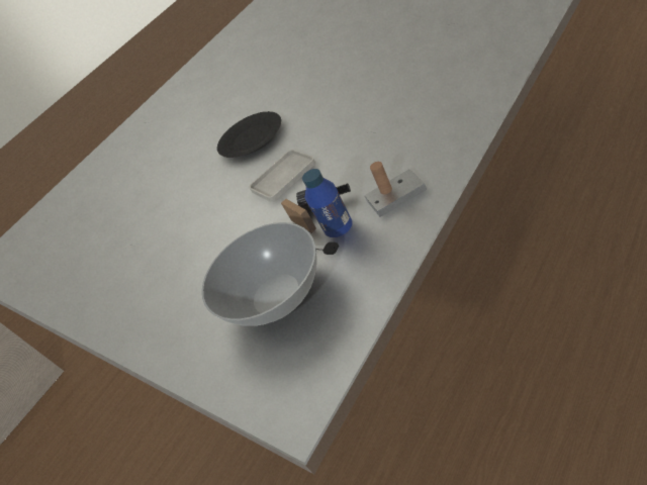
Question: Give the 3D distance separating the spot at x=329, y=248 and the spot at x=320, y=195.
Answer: 8.9 cm

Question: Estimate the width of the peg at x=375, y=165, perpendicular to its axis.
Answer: 2.0 cm

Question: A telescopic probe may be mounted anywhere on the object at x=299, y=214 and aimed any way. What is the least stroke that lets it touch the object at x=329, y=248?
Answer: 3.0 cm

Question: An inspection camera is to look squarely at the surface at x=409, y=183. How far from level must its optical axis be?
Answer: 90 degrees

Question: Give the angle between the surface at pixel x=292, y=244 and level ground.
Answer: 58 degrees

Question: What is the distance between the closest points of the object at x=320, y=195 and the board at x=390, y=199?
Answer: 3.8 cm

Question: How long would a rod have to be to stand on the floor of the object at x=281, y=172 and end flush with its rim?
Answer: 0.8 cm

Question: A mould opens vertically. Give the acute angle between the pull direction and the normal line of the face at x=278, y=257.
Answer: 45 degrees

